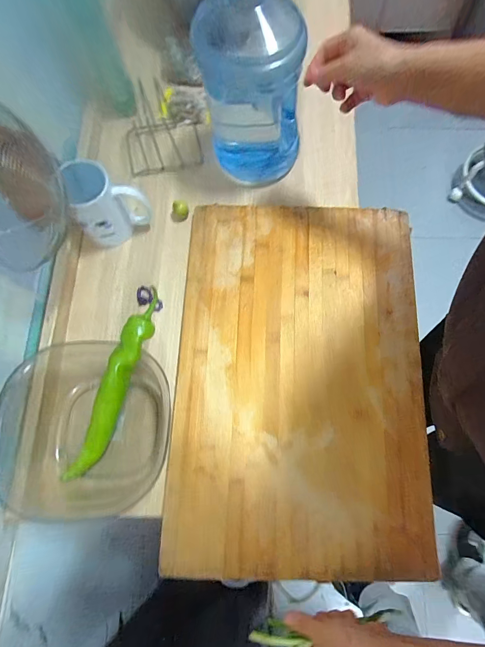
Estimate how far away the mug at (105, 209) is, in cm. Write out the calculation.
Edges: (74, 159), (124, 243)
Real span ≈ 15.4 cm
Apparent span = √((124 − 74)² + (243 − 159)²) = 98 px
Focal length ≈ 320 px
Depth = focal length × real span / apparent span = 320 × 15.4 / 98 = 50.3 cm
